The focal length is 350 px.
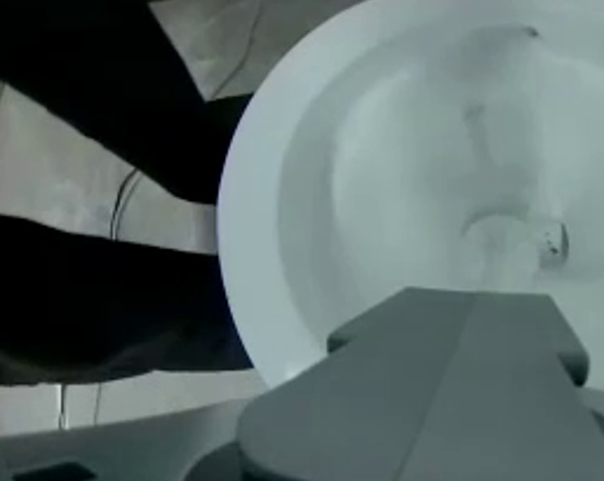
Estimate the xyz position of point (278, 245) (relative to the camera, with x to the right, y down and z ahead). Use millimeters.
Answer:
(-13, 3, 210)

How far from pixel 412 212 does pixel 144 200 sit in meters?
0.579

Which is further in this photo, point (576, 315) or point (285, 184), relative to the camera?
point (576, 315)

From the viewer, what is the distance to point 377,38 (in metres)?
0.218

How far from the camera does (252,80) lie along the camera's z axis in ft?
2.318

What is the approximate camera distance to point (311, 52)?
0.724ft

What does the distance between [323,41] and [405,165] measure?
0.431 ft

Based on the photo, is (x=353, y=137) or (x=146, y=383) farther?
(x=146, y=383)

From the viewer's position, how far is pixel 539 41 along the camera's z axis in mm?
217

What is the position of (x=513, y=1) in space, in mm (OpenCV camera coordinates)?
(143, -185, 198)

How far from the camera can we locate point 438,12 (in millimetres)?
212

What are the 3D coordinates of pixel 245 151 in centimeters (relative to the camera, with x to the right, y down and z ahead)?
(-3.5, -5.2, 22.0)

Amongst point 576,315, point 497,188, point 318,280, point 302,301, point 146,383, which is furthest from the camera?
point 146,383

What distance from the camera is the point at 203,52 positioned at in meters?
0.747

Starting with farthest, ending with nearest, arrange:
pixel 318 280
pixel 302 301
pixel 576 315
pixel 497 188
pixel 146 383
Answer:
pixel 146 383 > pixel 497 188 > pixel 576 315 > pixel 318 280 > pixel 302 301

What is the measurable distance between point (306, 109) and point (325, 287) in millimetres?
116

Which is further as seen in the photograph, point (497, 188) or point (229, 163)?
point (497, 188)

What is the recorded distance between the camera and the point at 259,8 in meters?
0.727

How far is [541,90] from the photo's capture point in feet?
0.832

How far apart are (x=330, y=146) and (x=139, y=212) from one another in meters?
0.572

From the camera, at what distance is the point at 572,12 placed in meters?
0.184

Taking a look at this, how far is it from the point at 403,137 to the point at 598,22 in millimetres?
194

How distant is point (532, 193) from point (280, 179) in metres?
0.298
